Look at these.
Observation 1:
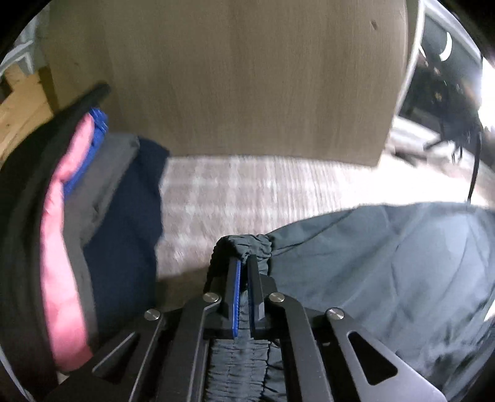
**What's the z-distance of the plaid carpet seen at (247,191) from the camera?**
About 10.1 in

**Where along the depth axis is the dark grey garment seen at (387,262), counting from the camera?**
About 7.7 in

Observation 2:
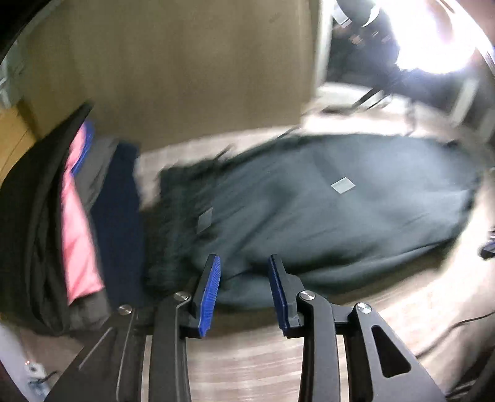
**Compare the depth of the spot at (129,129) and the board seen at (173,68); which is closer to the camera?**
The board seen at (173,68)

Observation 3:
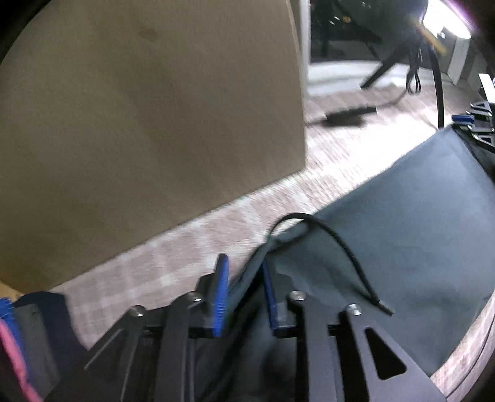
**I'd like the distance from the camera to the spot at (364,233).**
About 6.1 in

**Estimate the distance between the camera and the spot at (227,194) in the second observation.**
About 8.9 in

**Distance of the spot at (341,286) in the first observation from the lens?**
About 7.0 in

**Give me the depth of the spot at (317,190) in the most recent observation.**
About 8.3 in

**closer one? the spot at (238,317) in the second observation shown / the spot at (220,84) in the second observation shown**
The spot at (238,317) in the second observation shown

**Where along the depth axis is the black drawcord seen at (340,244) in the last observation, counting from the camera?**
About 5.9 in

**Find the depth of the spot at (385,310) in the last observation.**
About 4.5 in

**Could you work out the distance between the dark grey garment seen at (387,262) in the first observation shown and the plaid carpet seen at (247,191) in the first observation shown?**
About 8.6 in

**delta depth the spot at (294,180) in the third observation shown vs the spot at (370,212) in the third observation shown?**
About 2.2 in

